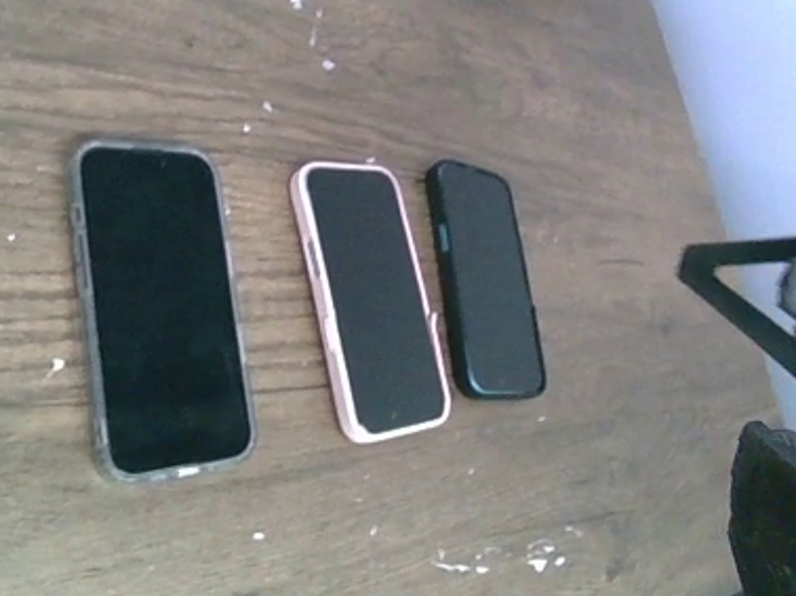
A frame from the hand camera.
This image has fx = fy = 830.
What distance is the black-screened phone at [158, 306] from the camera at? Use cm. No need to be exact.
The depth is 37 centimetres.

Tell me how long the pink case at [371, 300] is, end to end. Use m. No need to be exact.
Looks like 0.15 metres.

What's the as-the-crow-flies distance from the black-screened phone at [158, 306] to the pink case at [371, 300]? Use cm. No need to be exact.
I get 13 centimetres.

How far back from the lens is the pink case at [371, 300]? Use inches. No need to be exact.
Roughly 18 inches from the viewpoint.

